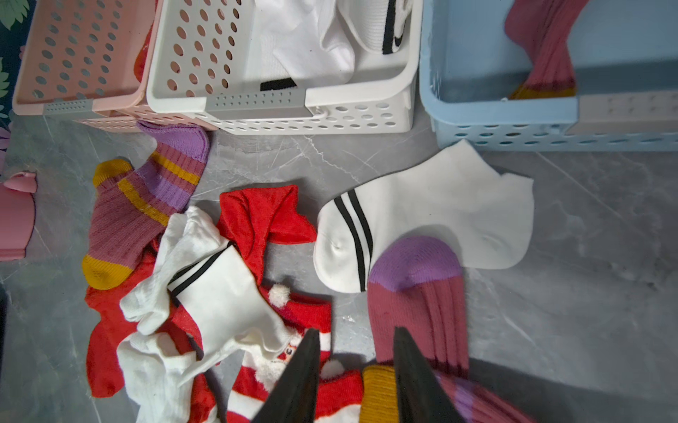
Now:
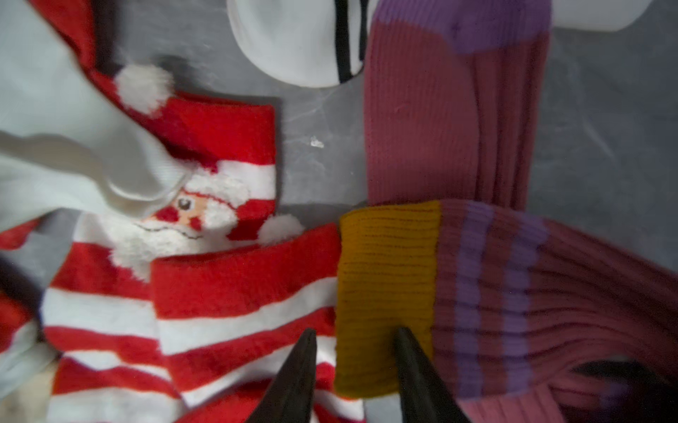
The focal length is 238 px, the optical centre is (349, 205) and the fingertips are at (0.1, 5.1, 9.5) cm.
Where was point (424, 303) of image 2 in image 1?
out of view
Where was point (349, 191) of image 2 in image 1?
[367, 347]
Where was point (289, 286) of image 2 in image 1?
[333, 407]
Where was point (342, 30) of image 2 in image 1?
[362, 267]
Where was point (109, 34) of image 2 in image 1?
[266, 266]
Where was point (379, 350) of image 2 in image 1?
out of view
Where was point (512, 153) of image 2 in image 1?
[452, 338]
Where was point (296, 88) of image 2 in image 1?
[341, 293]
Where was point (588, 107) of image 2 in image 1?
[505, 307]
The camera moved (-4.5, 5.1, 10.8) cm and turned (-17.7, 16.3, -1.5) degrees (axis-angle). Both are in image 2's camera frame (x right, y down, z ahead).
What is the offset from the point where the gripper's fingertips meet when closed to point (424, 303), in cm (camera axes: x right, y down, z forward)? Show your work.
Match in image 1: out of view, so can't triangulate
Depth ≈ 9.0 cm
Right of the camera ≈ 2.8 cm
Down from the camera ≈ 3.5 cm
Offset = (right, down, depth) − fingertips = (2.8, 3.5, 9.0) − (0.1, 5.1, 9.5) = (2.7, -1.6, -0.5) cm
Would closing now pinch that exact spot? maybe
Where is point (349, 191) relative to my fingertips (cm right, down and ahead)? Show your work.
Match in image 1: (367, 347)
Lens distortion: small, but non-square pixels can throw off triangulation
Depth ≈ 10.7 cm
Right of the camera = (x − centre x) × depth ÷ focal length = (349 − 349) × 10.7 ÷ 238 = 0.0 cm
Down from the camera = (y − centre y) × depth ÷ focal length = (191 − 205) × 10.7 ÷ 238 = -0.6 cm
Offset = (right, down, depth) − fingertips = (0.0, -0.6, 10.7) − (0.1, 5.1, 9.5) = (-0.1, -5.7, 1.2) cm
Would closing now pinch that exact spot? no
